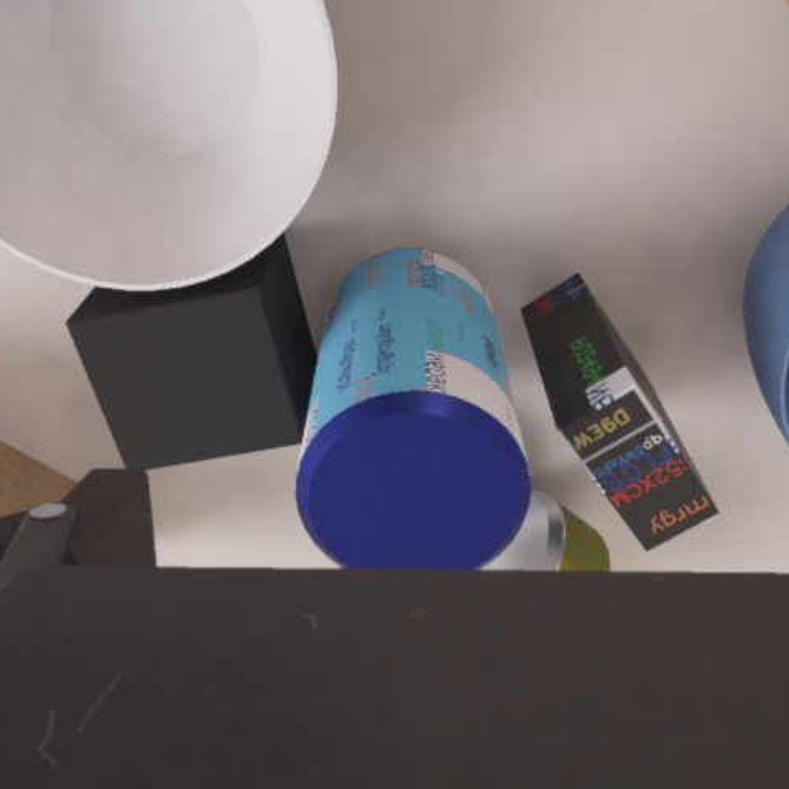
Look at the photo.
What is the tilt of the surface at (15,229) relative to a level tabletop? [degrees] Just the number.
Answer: 77
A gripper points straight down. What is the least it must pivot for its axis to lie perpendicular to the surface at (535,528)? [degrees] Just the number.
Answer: 90
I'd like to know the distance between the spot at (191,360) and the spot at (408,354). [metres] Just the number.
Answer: 0.08
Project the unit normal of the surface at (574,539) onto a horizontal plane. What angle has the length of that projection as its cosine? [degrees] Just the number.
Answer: 13
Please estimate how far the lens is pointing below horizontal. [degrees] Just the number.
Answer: 62
